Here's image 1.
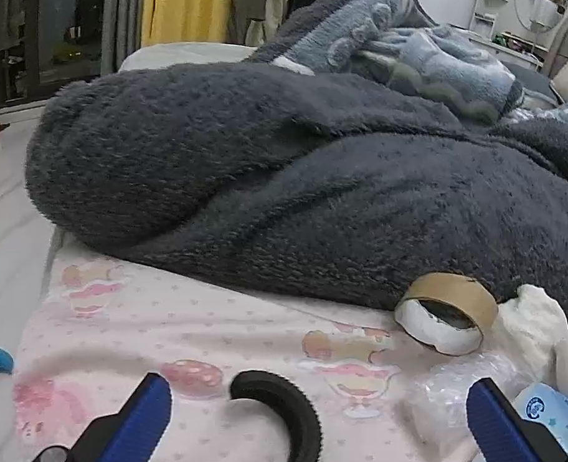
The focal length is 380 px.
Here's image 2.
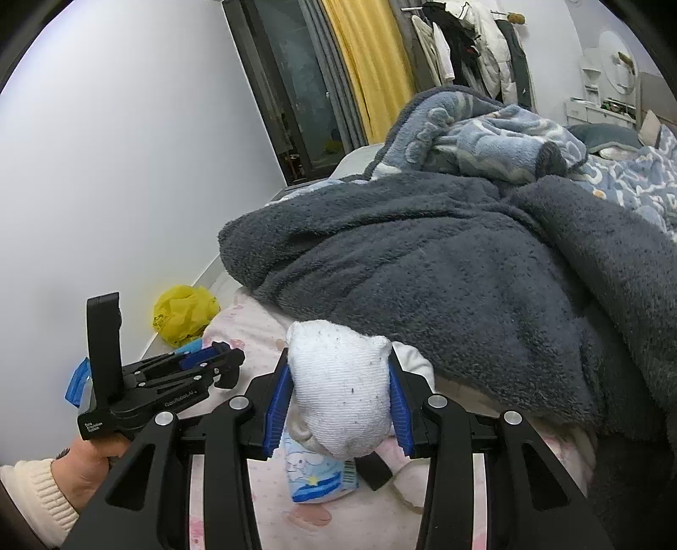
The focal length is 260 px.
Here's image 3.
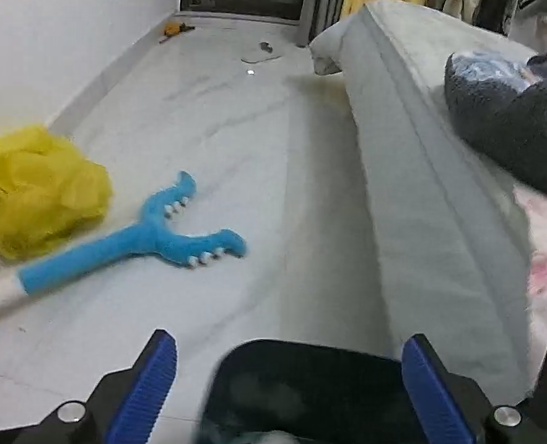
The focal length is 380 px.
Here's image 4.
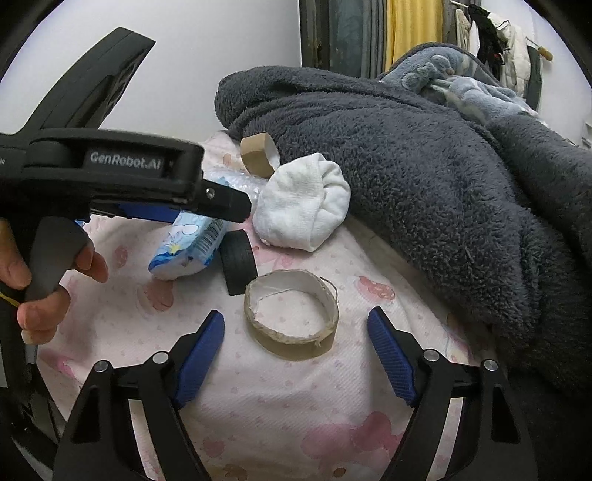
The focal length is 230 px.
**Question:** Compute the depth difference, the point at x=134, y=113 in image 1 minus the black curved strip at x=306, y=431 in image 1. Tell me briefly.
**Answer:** It's 6.4 centimeters farther away.

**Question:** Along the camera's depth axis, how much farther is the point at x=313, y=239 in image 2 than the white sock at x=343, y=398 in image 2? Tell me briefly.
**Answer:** Just about 21.8 centimeters.

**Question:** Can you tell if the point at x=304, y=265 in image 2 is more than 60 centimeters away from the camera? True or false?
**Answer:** false

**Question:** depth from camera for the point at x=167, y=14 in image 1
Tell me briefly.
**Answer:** I'd estimate 152.1 centimeters.

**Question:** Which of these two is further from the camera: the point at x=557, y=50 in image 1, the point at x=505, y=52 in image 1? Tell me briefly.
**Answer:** The point at x=505, y=52 in image 1 is deeper.

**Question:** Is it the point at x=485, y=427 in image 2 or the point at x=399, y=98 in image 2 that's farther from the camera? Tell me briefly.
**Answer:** The point at x=399, y=98 in image 2 lies farther out.

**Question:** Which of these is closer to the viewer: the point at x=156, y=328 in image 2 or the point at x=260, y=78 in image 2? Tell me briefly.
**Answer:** That would be the point at x=156, y=328 in image 2.

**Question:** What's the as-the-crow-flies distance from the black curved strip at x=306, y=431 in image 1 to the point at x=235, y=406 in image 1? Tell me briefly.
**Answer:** I'd say 3.7 centimeters.

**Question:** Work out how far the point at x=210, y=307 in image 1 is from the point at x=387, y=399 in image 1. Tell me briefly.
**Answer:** Approximately 10.4 centimeters.

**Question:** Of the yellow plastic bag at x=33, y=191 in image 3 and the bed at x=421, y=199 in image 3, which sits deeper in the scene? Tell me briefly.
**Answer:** The farther one is the yellow plastic bag.

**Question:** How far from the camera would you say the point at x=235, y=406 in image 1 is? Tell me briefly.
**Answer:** That's 15.7 centimeters.

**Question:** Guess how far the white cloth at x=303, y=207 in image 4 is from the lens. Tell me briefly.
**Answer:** I'd estimate 14.7 centimeters.

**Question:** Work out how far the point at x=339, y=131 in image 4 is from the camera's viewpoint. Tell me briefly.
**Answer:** 17.0 centimeters, roughly.

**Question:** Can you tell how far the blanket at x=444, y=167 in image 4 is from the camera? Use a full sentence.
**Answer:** The camera is 12.2 centimeters from the blanket at x=444, y=167 in image 4.

